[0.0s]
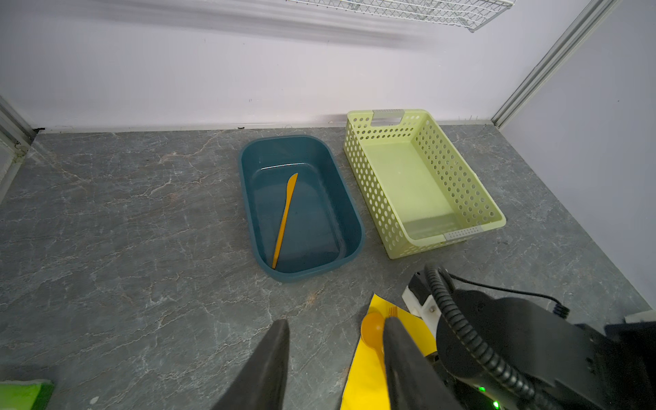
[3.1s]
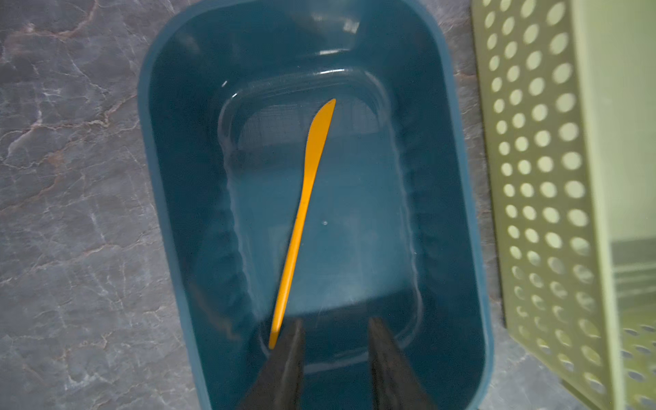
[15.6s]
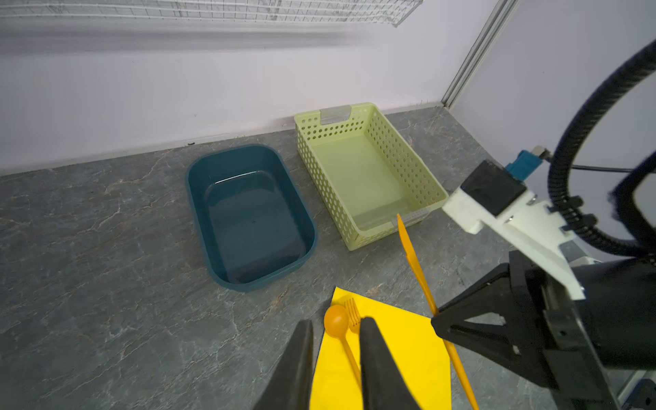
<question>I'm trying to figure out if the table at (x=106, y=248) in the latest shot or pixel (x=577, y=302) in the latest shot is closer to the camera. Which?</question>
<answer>Closer: pixel (x=577, y=302) in the latest shot</answer>
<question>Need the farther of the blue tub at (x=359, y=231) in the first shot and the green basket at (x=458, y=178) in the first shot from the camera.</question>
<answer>The green basket, I'd say.</answer>
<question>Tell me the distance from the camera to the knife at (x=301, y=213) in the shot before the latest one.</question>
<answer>7.1 inches.</answer>
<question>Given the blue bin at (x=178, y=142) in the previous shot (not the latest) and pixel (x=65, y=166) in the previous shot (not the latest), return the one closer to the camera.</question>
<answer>It's the blue bin at (x=178, y=142) in the previous shot (not the latest).</answer>
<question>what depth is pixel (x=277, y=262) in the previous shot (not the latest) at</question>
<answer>Estimated at 7.2 inches.</answer>
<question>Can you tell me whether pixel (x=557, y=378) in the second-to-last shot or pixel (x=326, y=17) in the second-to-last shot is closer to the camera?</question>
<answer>That's pixel (x=326, y=17) in the second-to-last shot.</answer>
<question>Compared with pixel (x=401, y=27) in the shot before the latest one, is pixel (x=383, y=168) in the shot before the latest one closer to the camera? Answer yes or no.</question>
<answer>No.</answer>
